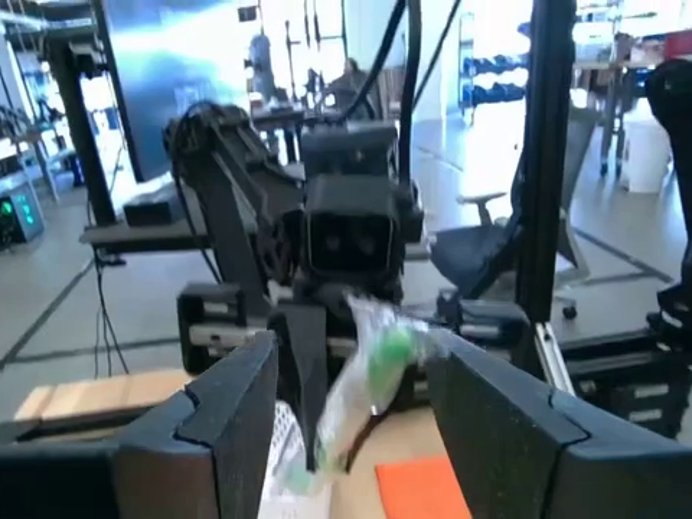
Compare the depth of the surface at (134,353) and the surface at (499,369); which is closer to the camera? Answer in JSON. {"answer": "surface at (499,369)"}
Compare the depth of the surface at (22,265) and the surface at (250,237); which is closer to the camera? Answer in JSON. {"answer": "surface at (250,237)"}
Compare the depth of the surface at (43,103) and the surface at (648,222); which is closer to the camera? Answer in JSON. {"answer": "surface at (648,222)"}
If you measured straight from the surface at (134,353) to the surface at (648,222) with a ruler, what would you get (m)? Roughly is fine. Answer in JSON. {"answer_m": 3.4}
